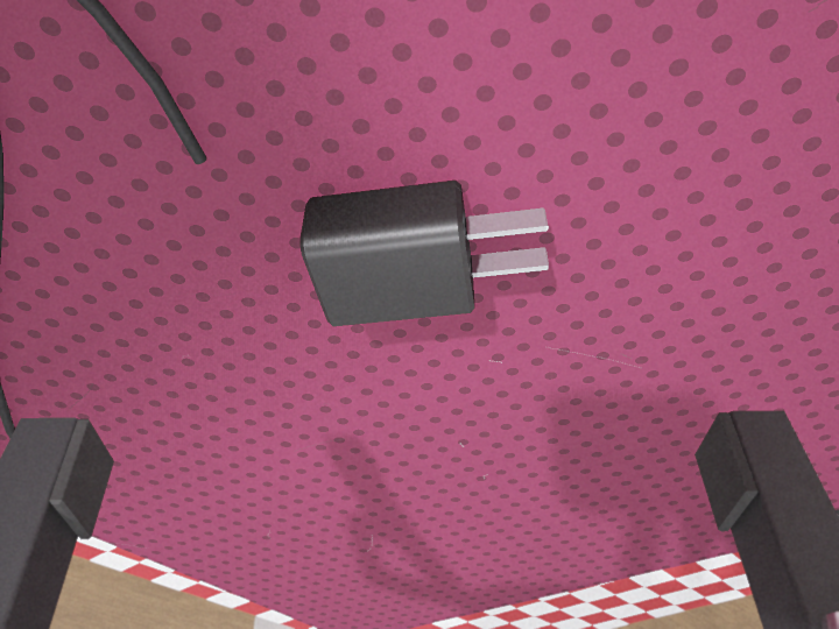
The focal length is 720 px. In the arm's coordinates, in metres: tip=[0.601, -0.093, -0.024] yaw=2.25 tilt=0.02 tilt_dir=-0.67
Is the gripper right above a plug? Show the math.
Plug: at (407, 252)
Spot straight below the gripper: (410, 242)
Error right in the image ≈ -0.001 m
Error up in the image ≈ -0.003 m
Image right, in the arm's axes = (cos(yaw), sin(yaw)) = (cos(2.25), sin(2.25)) = (-0.628, 0.778)
Image up, in the arm's axes = (-sin(yaw), cos(yaw)) = (-0.778, -0.628)
Move = error right × image right + error up × image up = -0.001 × (-0.628, 0.778) + (-0.003) × (-0.778, -0.628) = (0.003, 0.001) m
New position = tip + move = (0.601, -0.093) + (0.003, 0.001) = (0.604, -0.092) m
Distance to move = √(0.003² + 0.001²) = 0.003 m
Lined up (within 0.02 m)? 0.003 < 0.02, so yes
